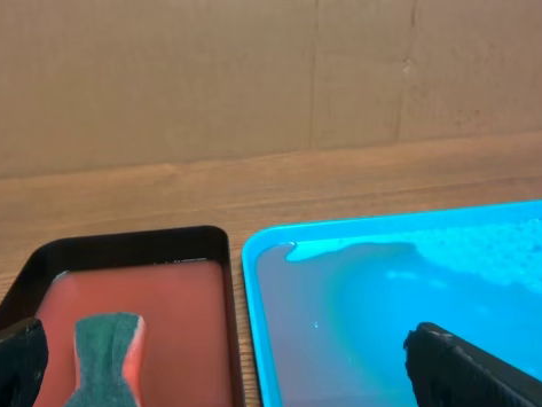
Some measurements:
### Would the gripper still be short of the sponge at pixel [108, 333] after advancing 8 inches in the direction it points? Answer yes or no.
No.

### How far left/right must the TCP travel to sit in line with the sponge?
Left by 3.5 inches.

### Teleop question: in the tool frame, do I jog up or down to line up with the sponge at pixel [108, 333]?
Down.

